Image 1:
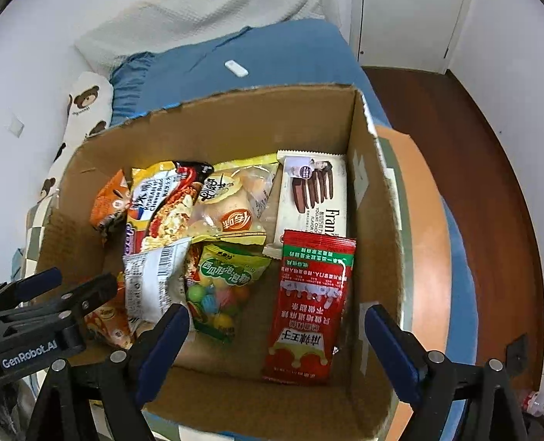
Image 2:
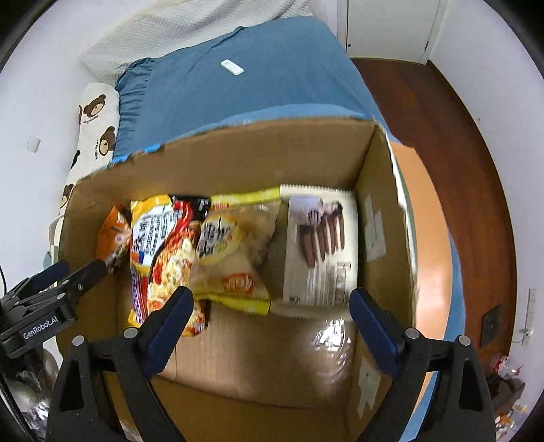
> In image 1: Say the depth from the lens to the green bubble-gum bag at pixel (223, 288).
Approximately 19.5 centimeters.
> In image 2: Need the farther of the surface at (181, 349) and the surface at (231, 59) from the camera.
The surface at (231, 59).
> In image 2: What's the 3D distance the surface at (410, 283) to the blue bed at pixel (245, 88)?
Approximately 81.9 centimeters.
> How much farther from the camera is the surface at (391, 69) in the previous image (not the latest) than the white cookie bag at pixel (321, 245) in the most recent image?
110.7 centimeters.
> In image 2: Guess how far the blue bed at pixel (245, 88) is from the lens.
Approximately 66.2 centimeters.
